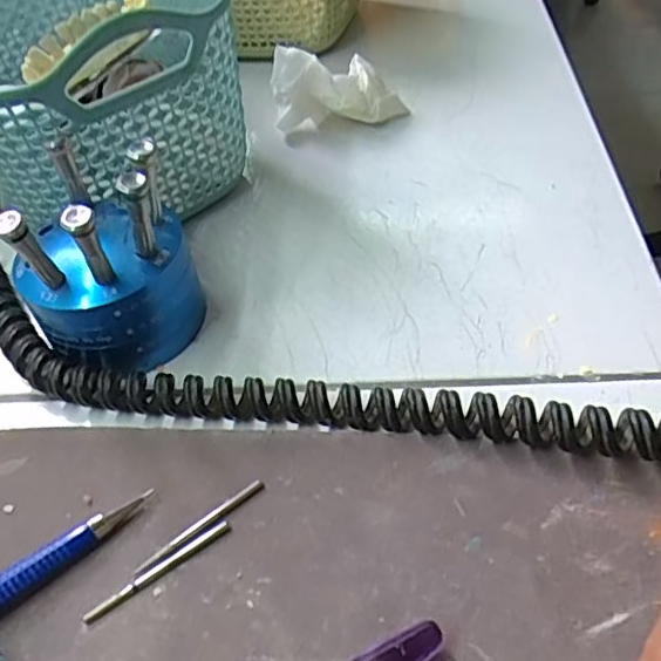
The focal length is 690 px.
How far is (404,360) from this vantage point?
24.0 cm

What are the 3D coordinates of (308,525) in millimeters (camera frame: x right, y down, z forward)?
(-6, 56, 197)

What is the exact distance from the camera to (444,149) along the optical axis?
32.4cm

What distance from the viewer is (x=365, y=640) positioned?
17.3cm

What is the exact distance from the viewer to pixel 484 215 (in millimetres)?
287

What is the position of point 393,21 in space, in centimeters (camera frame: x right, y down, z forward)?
(4.0, -19.8, 44.2)

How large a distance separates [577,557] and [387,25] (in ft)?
1.199

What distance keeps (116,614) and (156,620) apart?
0.011m

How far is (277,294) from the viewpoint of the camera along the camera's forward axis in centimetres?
26.9

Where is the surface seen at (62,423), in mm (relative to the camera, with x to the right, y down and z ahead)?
(-90, 31, 231)

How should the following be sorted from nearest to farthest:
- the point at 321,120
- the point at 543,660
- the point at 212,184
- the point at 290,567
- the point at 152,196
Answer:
the point at 543,660, the point at 290,567, the point at 152,196, the point at 212,184, the point at 321,120

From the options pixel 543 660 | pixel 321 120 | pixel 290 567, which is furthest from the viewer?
pixel 321 120

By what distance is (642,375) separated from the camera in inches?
8.88

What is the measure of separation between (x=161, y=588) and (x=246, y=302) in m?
0.114

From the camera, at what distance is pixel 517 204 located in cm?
29.2

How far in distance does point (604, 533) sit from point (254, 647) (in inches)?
3.82

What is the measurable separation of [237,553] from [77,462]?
0.205 ft

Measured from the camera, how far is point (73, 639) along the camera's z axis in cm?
18.1

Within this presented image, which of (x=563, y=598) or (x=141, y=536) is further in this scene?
(x=141, y=536)

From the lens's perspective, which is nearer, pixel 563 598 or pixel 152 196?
pixel 563 598

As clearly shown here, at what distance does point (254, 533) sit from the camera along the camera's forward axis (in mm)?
196

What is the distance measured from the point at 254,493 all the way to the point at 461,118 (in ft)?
0.730
